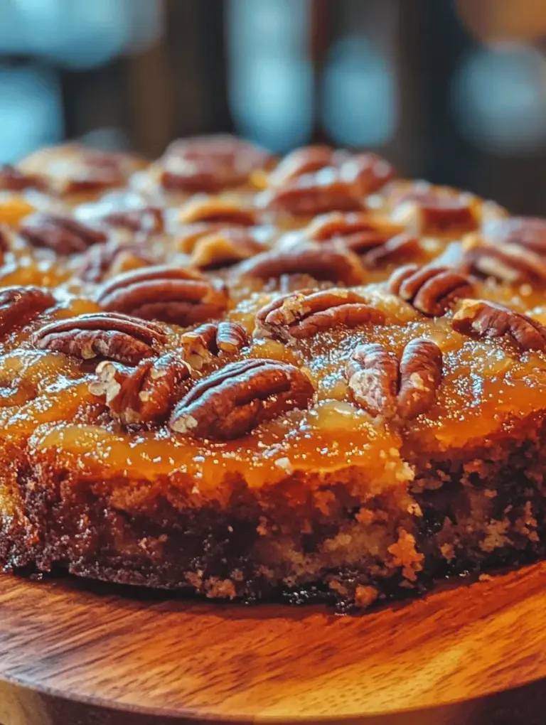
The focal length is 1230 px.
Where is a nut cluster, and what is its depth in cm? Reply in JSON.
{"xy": [396, 378], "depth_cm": 27.3}
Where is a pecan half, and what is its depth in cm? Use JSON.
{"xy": [242, 399], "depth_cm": 26.5}
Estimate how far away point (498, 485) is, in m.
0.271
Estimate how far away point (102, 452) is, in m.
0.261
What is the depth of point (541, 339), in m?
0.293
